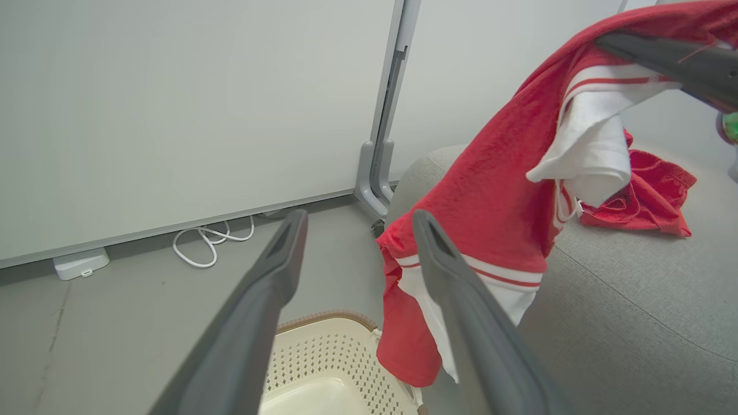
What's the depth to the spot at <80, 110>? [millimetres] Use a full sentence.
From the viewpoint of this photo, the spot at <80, 110> is 451 mm away.
Give me the depth of the spot at <117, 250>. [millimetres] Use a full sentence.
Relative to the camera, the spot at <117, 250> sits at a depth of 656 mm.
Distance of the spot at <601, 388> from the lens? [millimetres] Use a full sentence.
The distance from the camera to the spot at <601, 388> is 320 mm.
Depth of the spot at <458, 204> from the viewer? [millimetres] Use a full sentence.
The range from the camera to the spot at <458, 204> is 238 mm.
How far does the spot at <283, 393> lie from the point of view of this shot? [millimetres] Use a full sentence.
The distance between the camera and the spot at <283, 393> comes out to 460 mm.
When you look at this picture and think about how far things are from the camera, which would you say is nearer, the spot at <91, 301> or the spot at <540, 170>? Use a full sentence.
Weighing the spot at <91, 301> against the spot at <540, 170> for camera distance, the nearer is the spot at <540, 170>.
